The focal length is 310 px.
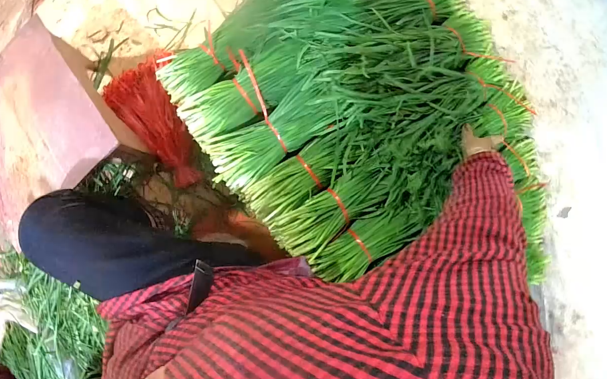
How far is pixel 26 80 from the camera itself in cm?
40.4

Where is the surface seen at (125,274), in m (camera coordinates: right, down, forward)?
(-0.233, 0.111, 0.343)

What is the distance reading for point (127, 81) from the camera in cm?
64.9

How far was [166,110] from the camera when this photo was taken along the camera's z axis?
2.268 feet

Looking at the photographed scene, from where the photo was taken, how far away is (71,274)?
0.303 metres

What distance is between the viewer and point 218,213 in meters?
0.768

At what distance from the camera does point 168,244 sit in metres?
0.389

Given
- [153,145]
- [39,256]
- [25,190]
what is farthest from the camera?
[153,145]

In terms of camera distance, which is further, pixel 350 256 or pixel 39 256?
pixel 350 256

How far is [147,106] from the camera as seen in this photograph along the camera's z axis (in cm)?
67.0

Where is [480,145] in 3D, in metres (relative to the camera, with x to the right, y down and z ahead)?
(0.354, -0.096, 0.528)

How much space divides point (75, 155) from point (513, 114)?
87.5cm

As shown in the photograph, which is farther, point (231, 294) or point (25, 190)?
point (25, 190)

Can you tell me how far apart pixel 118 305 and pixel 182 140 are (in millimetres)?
474

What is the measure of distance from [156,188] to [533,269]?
1.050m

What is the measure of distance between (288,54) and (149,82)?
377 mm

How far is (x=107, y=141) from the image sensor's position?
431 millimetres

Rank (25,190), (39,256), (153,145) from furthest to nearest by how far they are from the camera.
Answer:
(153,145)
(25,190)
(39,256)

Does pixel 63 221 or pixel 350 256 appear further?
pixel 350 256

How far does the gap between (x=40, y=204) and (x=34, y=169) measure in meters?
0.188

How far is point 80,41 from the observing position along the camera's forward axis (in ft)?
2.340

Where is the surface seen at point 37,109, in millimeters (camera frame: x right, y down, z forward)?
(-496, -180, 409)

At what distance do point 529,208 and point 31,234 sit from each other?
1.007m
